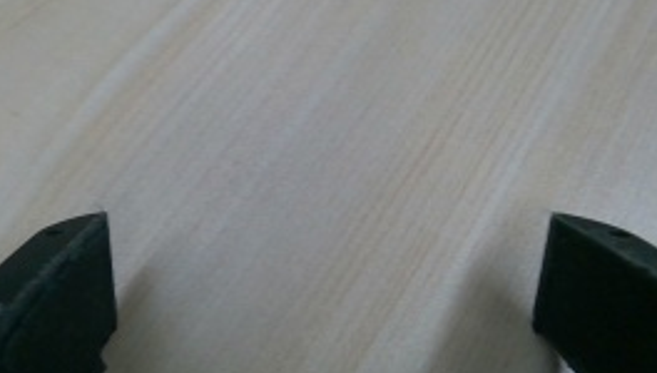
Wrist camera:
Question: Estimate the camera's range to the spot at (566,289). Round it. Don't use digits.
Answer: nine centimetres

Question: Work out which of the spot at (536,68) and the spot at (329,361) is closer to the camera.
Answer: the spot at (329,361)

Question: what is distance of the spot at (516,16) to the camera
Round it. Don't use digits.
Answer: fourteen centimetres

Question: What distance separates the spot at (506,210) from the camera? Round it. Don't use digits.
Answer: twelve centimetres

